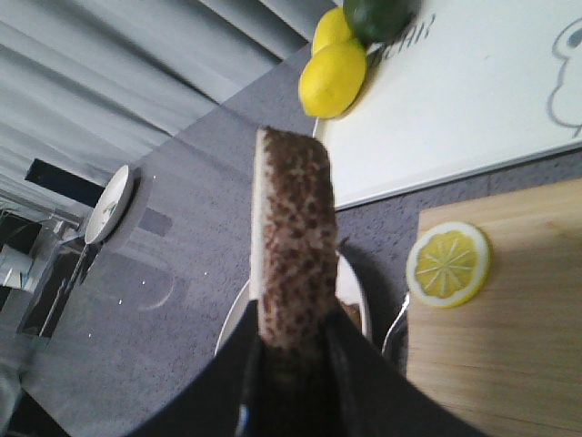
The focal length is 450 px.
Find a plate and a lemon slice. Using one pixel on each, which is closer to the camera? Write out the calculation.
Plate: pixel (114, 199), depth ≈ 110.1 cm
Lemon slice: pixel (447, 266), depth ≈ 28.3 cm
Compare the depths: 28.3 < 110.1
Closer: lemon slice
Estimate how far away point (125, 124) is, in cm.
104.2
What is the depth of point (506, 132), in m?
0.316
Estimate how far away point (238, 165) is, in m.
0.659
